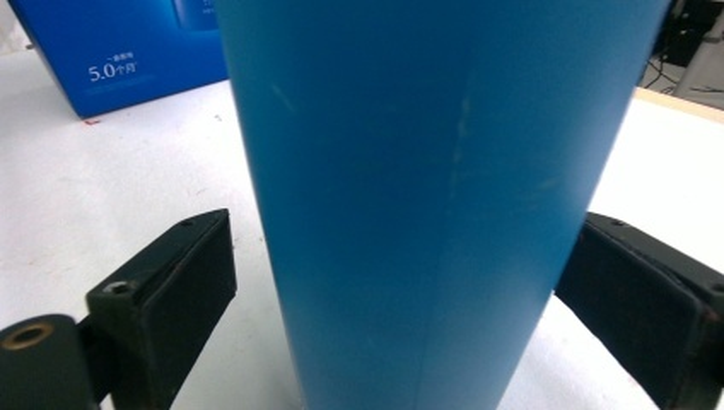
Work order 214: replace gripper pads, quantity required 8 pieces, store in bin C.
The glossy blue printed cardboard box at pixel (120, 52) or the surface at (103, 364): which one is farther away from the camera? the glossy blue printed cardboard box at pixel (120, 52)
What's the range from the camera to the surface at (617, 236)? 79 mm
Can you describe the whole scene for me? A large, smooth blue object fills the middle of the view, with black gripper fingers on either side of it. Behind it is a white tabletop with a blue printed box at the upper left. Some dark equipment and cables can be seen at the upper right.
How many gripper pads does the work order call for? The work order calls for 8 pieces.
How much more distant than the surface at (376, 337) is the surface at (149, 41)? 216 mm
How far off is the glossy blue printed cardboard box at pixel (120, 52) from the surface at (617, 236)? 332 mm
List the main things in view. Blue cylinder-like object, blue printed box, black gripper fingers, white tabletop, cables
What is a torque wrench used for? A torque wrench is used to tighten a bolt or nut to a set amount of torque.
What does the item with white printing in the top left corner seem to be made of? Printed cardboard
